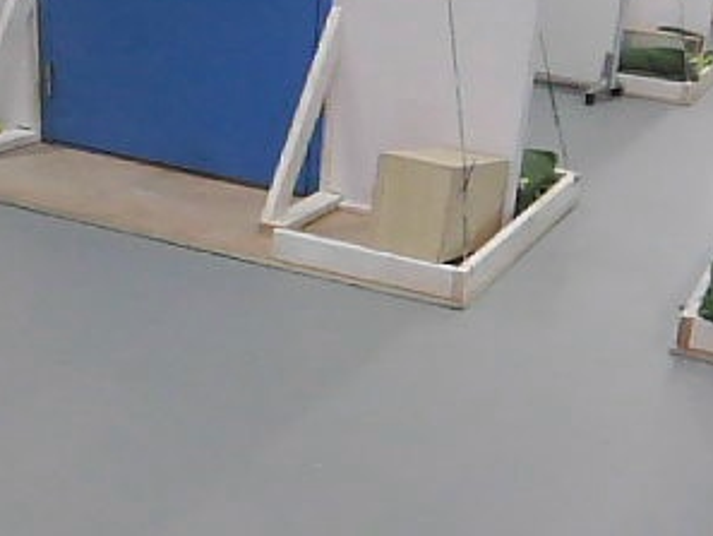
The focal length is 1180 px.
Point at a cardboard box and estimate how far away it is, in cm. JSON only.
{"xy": [440, 203], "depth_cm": 286.5}
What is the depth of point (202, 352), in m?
2.527
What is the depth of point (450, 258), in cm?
296.2
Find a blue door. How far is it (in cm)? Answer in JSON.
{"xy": [183, 6], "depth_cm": 344.7}
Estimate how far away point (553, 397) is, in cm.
247.7
